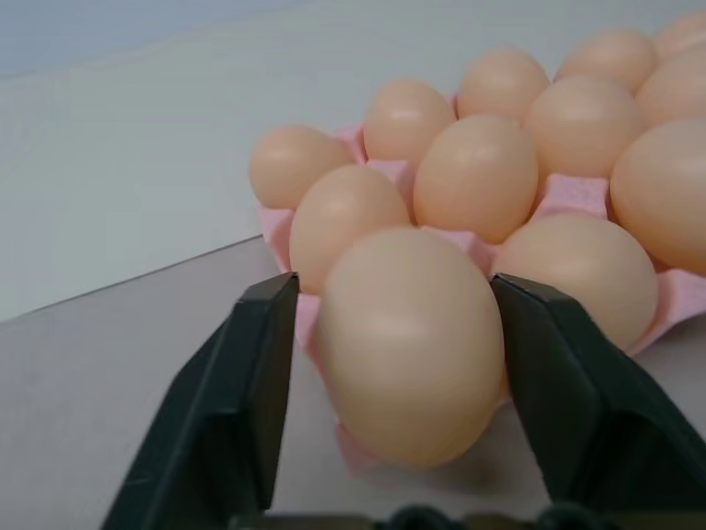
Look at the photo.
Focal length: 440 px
**Question:** Calculate the distance from the point at (x=544, y=214) to the pink egg carton at (x=569, y=192). Roughly is fine.
**Answer:** 1 centimetre

**Question:** What's the distance from my viewpoint to the corner egg at (x=410, y=341)?
[a] 8 centimetres
[b] 17 centimetres
[c] 37 centimetres
[d] 4 centimetres
**Answer:** [a] 8 centimetres

**Question:** For this image, determine the depth of the pink egg carton at (x=569, y=192).
[a] 13 centimetres
[b] 6 centimetres
[c] 20 centimetres
[d] 9 centimetres
**Answer:** [a] 13 centimetres

**Question:** Find the real distance, not the image one, between the point at (x=648, y=402) and the corner egg at (x=410, y=341).
[a] 4 centimetres
[b] 2 centimetres
**Answer:** [a] 4 centimetres

**Question:** Which of these is closer to the viewer: the point at (x=544, y=214) or the point at (x=597, y=375)?
[a] the point at (x=597, y=375)
[b] the point at (x=544, y=214)
**Answer:** [a] the point at (x=597, y=375)

**Question:** What's the depth of the point at (x=442, y=424) in this frame?
[a] 8 centimetres
[b] 12 centimetres
**Answer:** [a] 8 centimetres

**Question:** What distance separates the point at (x=653, y=184) from the point at (x=597, y=375)?
[a] 8 centimetres
[b] 13 centimetres
**Answer:** [a] 8 centimetres

